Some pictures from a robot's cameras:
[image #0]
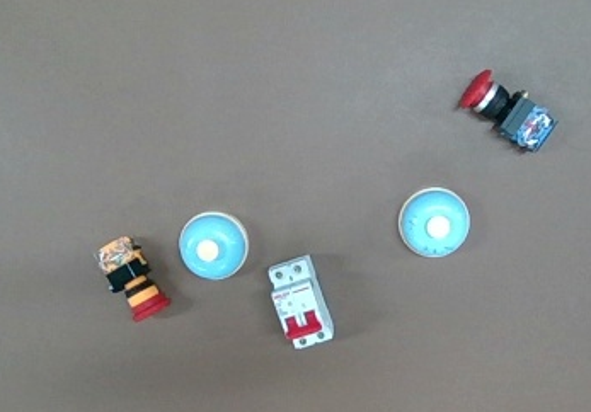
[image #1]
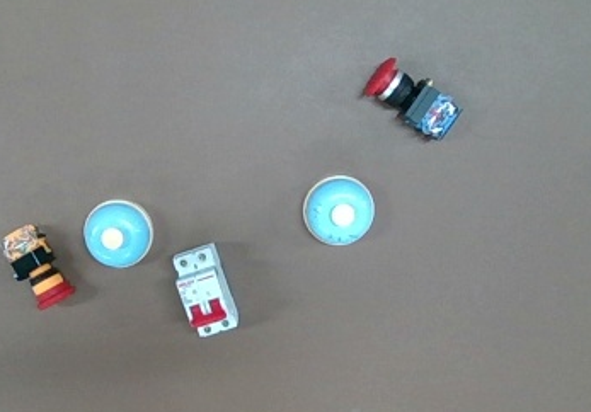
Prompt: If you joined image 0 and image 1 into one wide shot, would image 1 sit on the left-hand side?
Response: no

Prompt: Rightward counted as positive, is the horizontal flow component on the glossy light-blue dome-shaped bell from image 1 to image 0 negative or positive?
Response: positive

